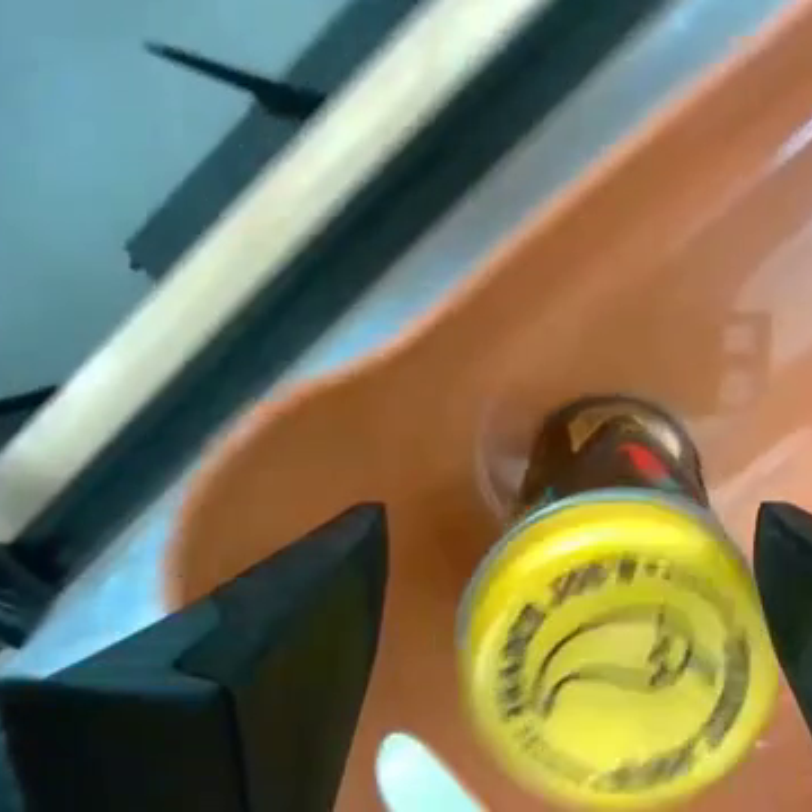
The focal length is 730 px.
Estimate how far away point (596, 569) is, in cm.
10.0
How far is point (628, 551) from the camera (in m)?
0.099
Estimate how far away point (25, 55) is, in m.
0.821
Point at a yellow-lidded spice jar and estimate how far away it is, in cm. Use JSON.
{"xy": [619, 643], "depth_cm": 10.1}
